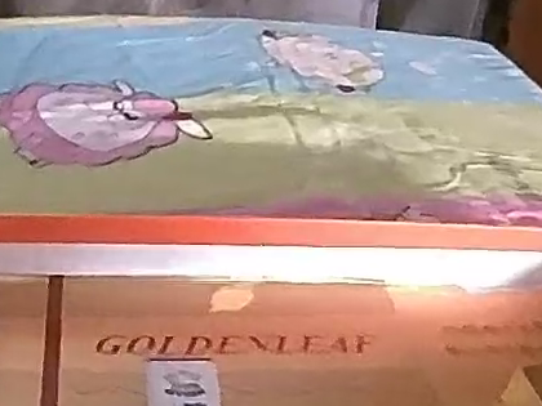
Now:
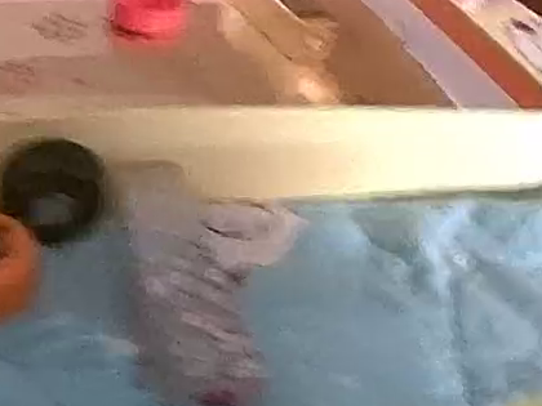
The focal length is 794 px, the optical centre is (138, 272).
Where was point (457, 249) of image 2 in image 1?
out of view
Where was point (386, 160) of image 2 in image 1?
out of view
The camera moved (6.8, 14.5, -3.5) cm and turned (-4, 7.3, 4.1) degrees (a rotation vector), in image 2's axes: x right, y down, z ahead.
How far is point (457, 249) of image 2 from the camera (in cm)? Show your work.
Match in image 1: out of view, so can't triangulate
Estimated depth ≈ 23.0 cm
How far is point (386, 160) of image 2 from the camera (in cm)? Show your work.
Match in image 1: out of view, so can't triangulate
Estimated depth ≈ 23.6 cm
